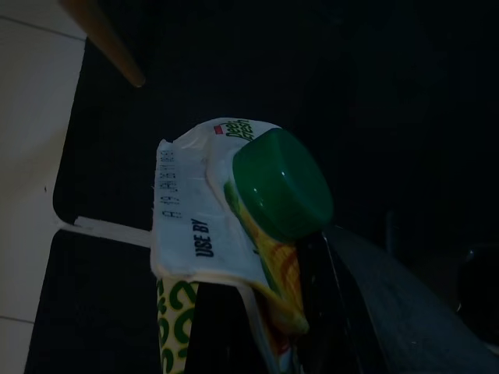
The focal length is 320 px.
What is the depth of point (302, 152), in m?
0.087
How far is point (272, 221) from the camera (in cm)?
7.5
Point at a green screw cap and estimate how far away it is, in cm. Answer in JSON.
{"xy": [281, 183], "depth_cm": 7.2}
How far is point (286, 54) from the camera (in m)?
0.563
